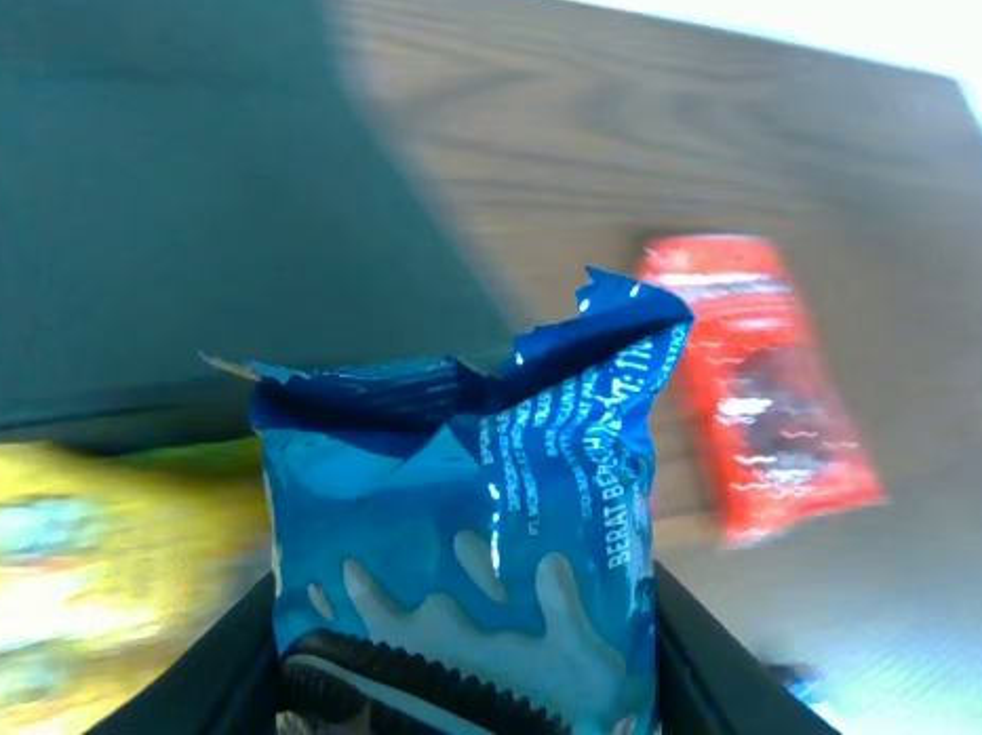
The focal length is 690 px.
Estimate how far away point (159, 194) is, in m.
0.278
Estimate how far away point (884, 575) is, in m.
0.406
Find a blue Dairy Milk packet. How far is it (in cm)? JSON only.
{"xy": [460, 481], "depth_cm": 6.7}
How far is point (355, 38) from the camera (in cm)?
35.5
